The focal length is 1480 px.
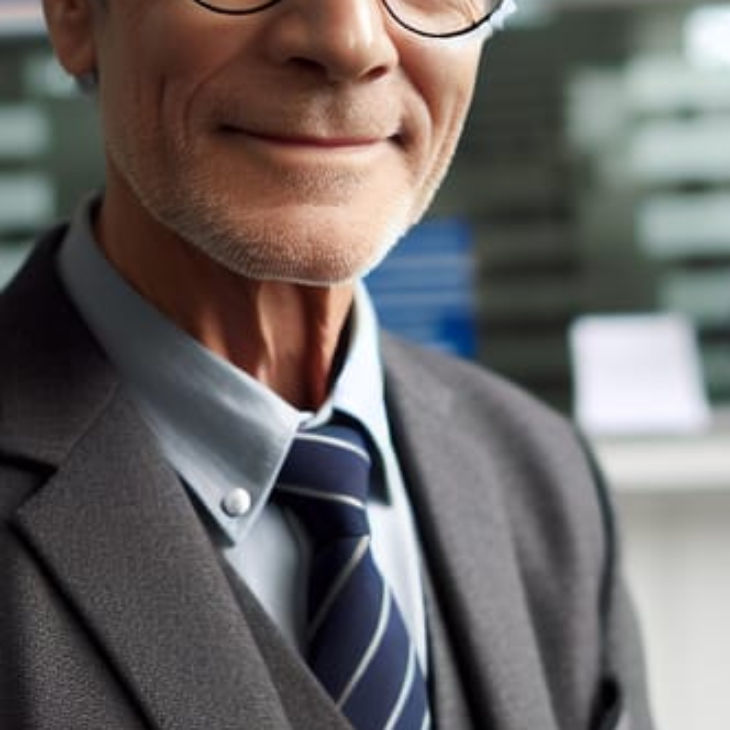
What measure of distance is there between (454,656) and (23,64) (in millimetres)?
3888

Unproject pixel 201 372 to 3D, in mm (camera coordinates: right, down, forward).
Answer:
(-114, 5, 1024)

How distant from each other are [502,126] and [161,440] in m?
3.92

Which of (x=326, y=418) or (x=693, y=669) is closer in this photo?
(x=326, y=418)

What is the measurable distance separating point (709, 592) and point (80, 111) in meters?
2.40

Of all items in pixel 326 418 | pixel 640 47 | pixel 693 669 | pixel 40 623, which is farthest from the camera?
pixel 640 47

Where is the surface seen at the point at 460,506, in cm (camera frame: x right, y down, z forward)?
(8, 11, 119)

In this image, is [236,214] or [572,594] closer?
[236,214]

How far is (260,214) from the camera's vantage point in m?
0.94

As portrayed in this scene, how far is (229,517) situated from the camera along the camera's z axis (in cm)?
101

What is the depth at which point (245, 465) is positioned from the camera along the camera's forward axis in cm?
102

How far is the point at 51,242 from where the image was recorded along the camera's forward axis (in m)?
1.13

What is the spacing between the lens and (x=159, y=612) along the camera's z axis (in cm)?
93

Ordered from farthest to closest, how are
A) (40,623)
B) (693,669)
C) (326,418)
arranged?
(693,669), (326,418), (40,623)

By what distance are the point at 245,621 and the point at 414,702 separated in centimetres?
15

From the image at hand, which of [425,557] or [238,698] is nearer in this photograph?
[238,698]

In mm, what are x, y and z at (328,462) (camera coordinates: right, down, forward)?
(-26, 69, 1057)

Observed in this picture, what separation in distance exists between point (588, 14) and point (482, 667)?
3.86 metres

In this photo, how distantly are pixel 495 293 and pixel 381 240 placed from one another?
384cm

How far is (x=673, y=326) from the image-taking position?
4.18 metres

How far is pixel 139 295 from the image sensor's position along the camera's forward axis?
1045 mm

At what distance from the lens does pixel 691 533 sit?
3.92 metres

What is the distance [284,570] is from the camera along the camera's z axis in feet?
3.38
